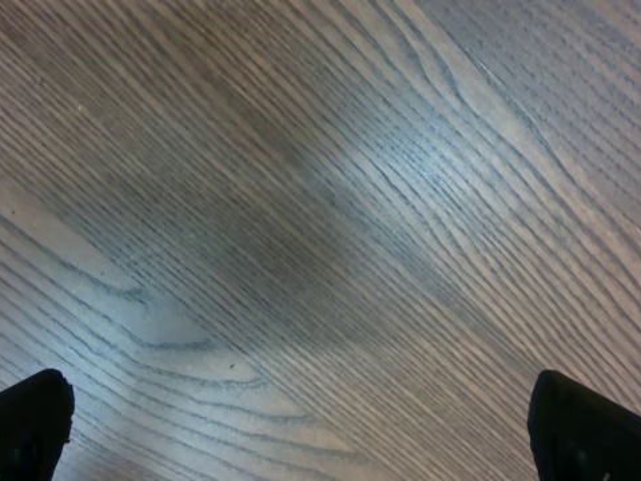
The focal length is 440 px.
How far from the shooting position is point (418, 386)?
211mm

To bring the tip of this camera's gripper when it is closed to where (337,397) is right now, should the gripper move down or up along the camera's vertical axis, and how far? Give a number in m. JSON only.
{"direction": "down", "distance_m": 0.042}

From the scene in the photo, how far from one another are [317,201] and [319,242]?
0.018 meters

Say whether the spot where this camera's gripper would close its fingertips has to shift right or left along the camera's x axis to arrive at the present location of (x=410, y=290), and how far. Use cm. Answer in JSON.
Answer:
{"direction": "right", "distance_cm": 4.7}

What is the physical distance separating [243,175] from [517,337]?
0.147 metres

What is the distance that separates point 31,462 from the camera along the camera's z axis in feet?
0.263

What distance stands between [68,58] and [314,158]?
0.345ft

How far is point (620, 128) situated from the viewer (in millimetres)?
190

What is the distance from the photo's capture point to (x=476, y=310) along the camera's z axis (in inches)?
8.02

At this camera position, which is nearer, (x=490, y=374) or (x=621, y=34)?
(x=621, y=34)

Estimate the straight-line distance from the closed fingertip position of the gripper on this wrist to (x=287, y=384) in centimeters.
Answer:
11.6

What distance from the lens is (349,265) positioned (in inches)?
7.63

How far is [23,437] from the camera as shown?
3.02 inches

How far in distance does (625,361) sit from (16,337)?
288 mm

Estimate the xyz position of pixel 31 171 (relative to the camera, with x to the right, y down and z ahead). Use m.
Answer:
(-0.121, -0.029, 0.173)

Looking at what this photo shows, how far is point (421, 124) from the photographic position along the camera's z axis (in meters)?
0.182

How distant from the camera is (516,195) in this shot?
0.193m

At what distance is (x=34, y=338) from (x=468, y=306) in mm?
200

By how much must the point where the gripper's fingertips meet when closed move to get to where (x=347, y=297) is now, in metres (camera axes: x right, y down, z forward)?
(0.019, -0.008, 0.103)

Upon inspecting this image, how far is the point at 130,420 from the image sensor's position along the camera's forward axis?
204 millimetres

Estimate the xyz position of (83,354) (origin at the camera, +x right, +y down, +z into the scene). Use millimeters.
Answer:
(-110, 53, 194)

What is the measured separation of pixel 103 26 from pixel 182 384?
0.158 meters

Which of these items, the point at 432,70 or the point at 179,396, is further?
the point at 179,396

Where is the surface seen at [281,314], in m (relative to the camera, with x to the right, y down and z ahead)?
(-0.018, 0.034, 0.197)

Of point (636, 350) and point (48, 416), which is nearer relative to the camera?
point (48, 416)

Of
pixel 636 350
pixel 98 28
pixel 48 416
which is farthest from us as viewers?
pixel 636 350

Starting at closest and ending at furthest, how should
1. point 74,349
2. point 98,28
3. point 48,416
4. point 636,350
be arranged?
point 48,416 < point 98,28 < point 74,349 < point 636,350
